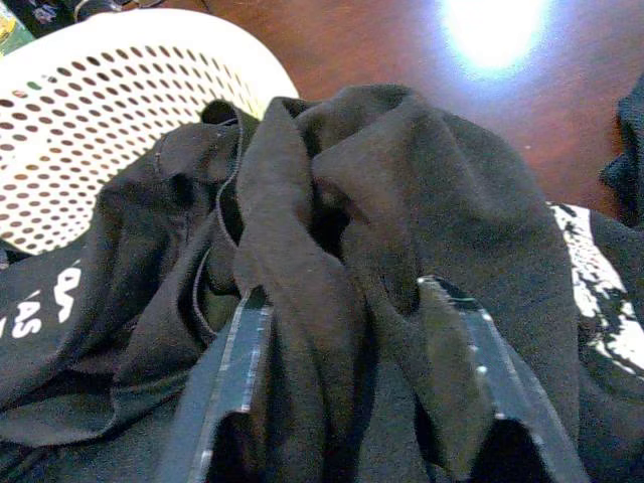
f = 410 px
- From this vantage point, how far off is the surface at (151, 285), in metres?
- ~0.200 metres
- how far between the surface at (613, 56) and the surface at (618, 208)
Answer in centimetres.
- ~10.6 centimetres
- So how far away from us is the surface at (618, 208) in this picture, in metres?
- ~0.205 metres
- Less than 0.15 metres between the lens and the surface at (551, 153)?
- no
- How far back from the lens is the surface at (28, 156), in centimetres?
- ~28.9 centimetres
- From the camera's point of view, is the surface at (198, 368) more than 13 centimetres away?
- no
